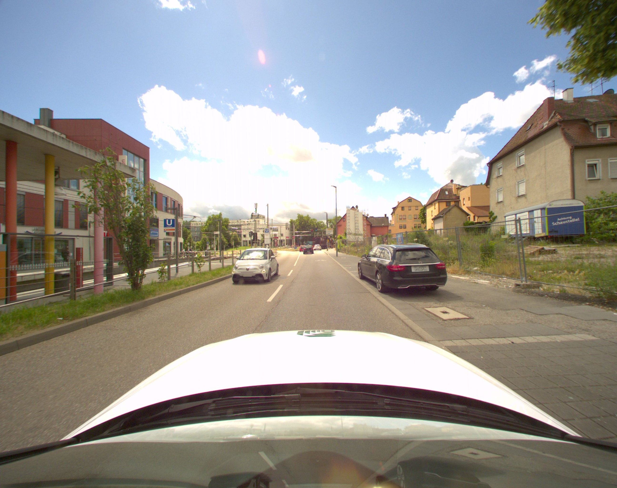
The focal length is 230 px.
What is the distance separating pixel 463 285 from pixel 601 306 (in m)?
3.00

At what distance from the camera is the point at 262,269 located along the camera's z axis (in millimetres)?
9999

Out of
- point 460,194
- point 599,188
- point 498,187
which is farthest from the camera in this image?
point 460,194

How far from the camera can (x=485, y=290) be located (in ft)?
21.7

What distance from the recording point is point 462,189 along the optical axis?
57019 millimetres

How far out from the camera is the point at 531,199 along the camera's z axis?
2215 centimetres

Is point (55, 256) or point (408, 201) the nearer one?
point (55, 256)

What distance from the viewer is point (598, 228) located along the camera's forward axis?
56.5 feet

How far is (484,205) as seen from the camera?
1964 inches

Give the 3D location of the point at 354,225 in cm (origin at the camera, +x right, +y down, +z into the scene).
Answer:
(730, -299, 4056)

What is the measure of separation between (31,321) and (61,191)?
7655 mm

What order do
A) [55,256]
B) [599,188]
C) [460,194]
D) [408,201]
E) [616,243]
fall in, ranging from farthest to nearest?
[408,201] → [460,194] → [599,188] → [616,243] → [55,256]

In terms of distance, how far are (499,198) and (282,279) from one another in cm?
2924

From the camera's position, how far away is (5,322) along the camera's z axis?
4.13 metres

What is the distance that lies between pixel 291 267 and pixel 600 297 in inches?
567

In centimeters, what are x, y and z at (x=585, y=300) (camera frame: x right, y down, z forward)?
(578, 122, 489)

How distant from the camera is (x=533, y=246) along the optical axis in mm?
16563

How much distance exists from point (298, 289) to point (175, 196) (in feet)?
150

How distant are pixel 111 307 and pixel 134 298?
87cm

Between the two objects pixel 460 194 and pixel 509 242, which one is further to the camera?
pixel 460 194

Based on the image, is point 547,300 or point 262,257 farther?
point 262,257

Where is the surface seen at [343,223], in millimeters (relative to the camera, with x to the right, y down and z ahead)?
(8207, -5154, 62578)

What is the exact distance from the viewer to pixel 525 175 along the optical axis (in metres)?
22.9
